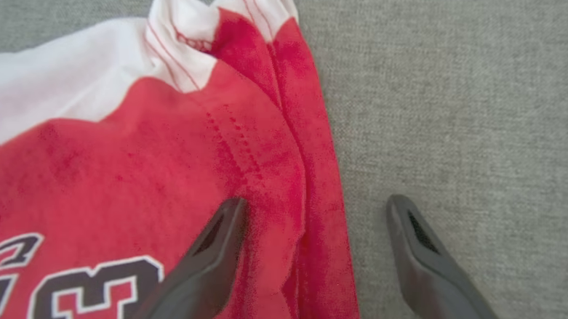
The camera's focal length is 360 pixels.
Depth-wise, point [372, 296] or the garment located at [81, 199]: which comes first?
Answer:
point [372, 296]
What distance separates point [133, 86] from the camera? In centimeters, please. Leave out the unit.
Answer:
11.8
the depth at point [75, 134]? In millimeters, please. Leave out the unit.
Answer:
116
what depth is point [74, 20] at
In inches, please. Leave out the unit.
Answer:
6.1
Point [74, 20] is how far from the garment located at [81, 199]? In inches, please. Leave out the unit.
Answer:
3.3
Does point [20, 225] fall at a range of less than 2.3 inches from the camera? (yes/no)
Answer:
no
